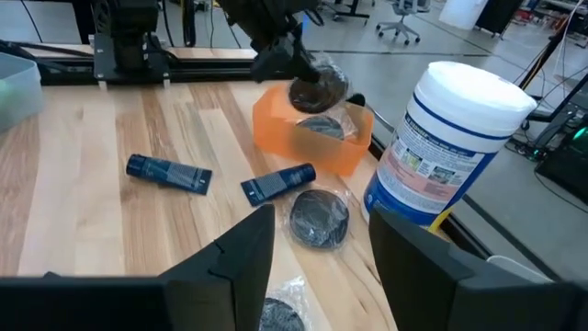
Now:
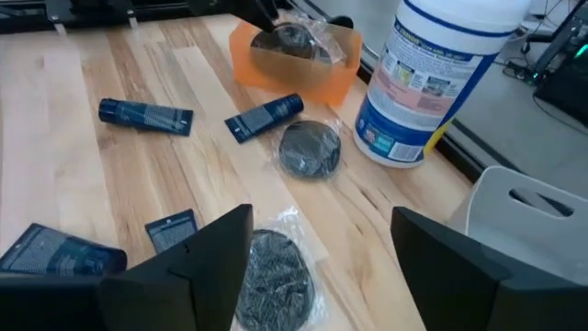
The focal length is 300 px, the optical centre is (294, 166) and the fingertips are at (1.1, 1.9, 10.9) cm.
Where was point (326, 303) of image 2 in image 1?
out of view
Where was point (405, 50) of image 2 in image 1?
[414, 140]
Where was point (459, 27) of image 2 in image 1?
[464, 128]
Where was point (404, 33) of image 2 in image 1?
[414, 126]
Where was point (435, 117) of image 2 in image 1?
[440, 202]
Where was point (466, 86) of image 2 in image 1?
[469, 177]
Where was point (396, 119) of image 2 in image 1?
[403, 200]
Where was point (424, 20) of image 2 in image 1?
[432, 119]
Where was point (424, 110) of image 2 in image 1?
[430, 195]
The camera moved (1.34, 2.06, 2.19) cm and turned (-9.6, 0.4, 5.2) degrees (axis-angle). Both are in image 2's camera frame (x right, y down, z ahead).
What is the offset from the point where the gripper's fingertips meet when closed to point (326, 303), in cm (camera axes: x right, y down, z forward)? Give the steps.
In image 1: out of view, so can't triangulate
Depth by eye ≈ 26.7 cm
Right of the camera = (x - centre x) * depth / focal length = (326 - 294) * 26.7 / 300 = 2.8 cm
Down from the camera = (y - centre y) * depth / focal length = (303 - 166) * 26.7 / 300 = 12.2 cm
Offset = (right, down, depth) - fingertips = (2.8, 12.2, 26.7) - (1.1, 1.9, 10.9) = (1.7, 10.3, 15.8) cm
Is that point where the fingertips would close? no
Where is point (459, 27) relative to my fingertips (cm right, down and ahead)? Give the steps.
In image 1: (464, 128)
Lens distortion: small
With the camera's turn undone = (464, 128) rotated by (9.6, -0.4, -5.2) degrees = (461, 60)
Parallax in y = 60 - 27 = 33 px
Pixels from centre = 60 - 166 = -106 px
Depth = (focal length * move down - pixels from centre * move ahead) / parallax = (300 * 2.06 - (-106) * 2.19) / 33 = (618 - (-232.14)) / 33 = 850.14 / 33 = 25.8 cm
Right of the camera ≈ 14.4 cm
Down from the camera ≈ -12.1 cm
Offset = (right, down, depth) - fingertips = (14.4, -12.1, 25.8) - (1.1, 1.9, 10.9) = (13.3, -14.0, 14.9) cm
Is that point where the fingertips would close? no
